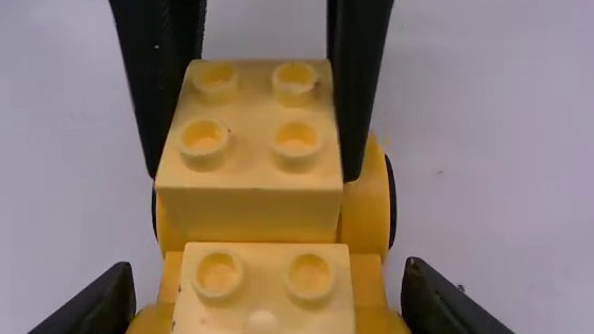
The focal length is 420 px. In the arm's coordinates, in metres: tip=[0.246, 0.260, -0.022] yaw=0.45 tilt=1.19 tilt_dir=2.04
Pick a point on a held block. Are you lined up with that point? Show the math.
Held block: at (250, 133)
Going straight down, the gripper lands at: (269, 285)
Gap right in the picture ≈ -0.001 m
Gap up in the picture ≈ 0.014 m
Picture right, in the arm's axes = (cos(yaw), sin(yaw)) = (cos(0.45), sin(0.45)) = (0.900, 0.435)
Picture up, in the arm's axes = (-sin(yaw), cos(yaw)) = (-0.435, 0.900)
Move = gap right × picture right + gap up × picture up = -0.001 × (0.900, 0.435) + 0.014 × (-0.435, 0.900) = (-0.007, 0.012) m
New position = tip + move = (0.246, 0.260) + (-0.007, 0.012) = (0.239, 0.272) m
Length of the move = √((-0.007)² + 0.012²) = 0.014 m
Lined up (within 0.02 m)? 0.014 < 0.02, so yes
